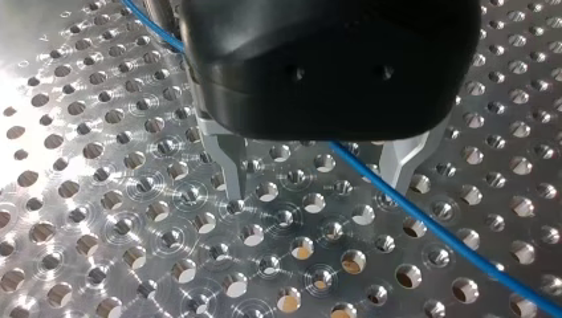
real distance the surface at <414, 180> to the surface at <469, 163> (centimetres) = 2.6
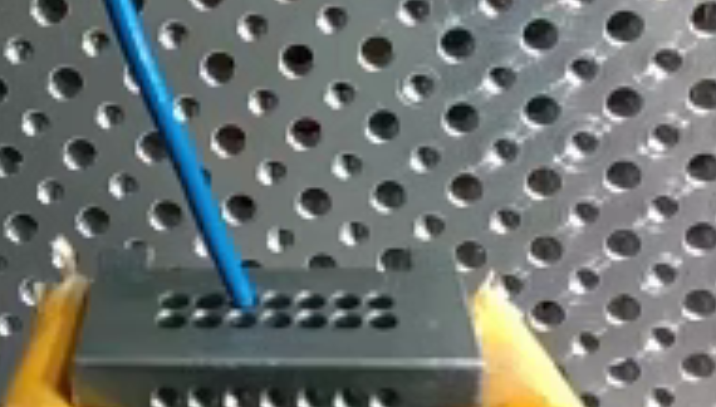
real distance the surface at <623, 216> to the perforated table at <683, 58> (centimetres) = 4.5
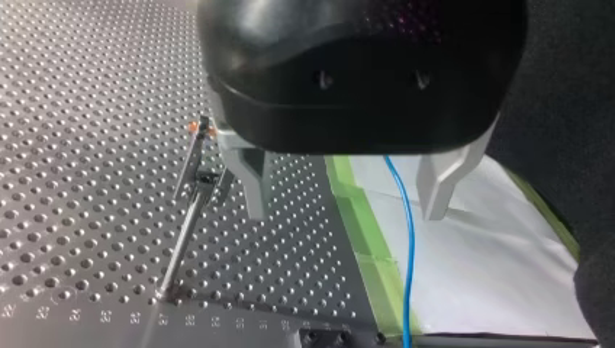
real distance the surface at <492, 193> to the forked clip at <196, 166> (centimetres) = 60.3
